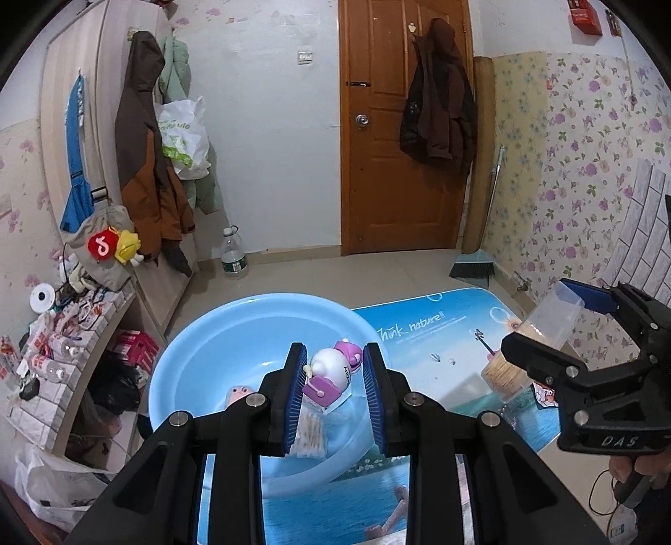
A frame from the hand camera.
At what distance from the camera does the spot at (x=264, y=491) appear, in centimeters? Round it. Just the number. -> 14
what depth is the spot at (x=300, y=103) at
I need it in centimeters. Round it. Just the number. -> 119
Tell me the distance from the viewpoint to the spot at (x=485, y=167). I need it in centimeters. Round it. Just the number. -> 132
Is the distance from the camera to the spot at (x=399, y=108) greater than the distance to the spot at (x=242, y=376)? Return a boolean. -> true
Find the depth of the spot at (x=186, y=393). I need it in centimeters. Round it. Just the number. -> 25
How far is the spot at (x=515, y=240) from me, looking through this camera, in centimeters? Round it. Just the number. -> 129
